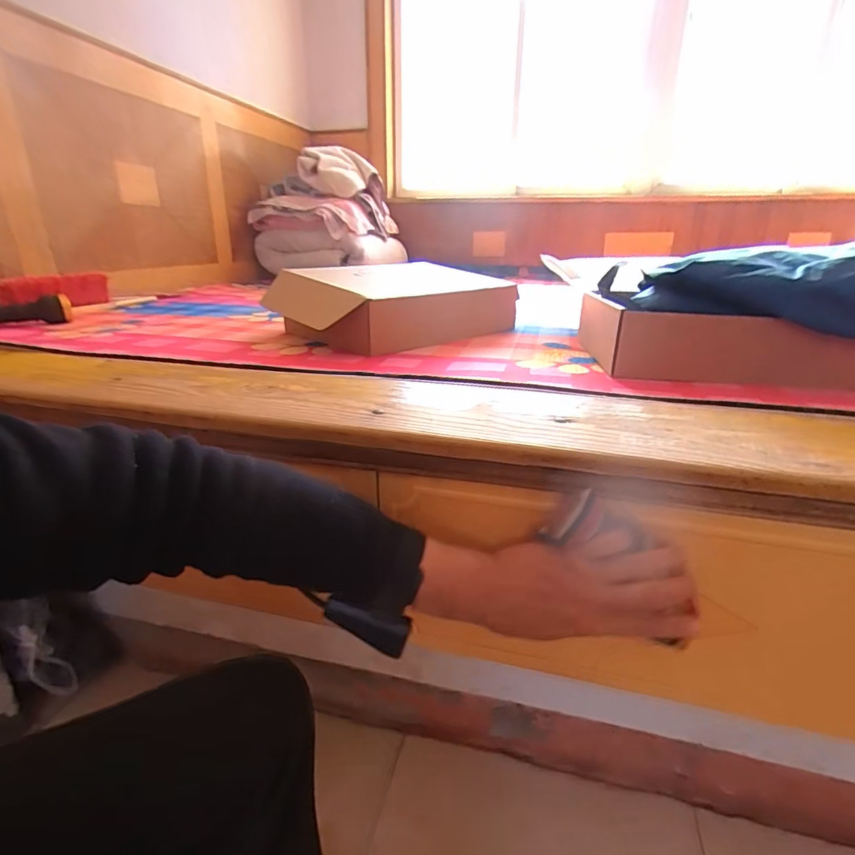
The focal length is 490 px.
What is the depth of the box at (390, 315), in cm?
90.9
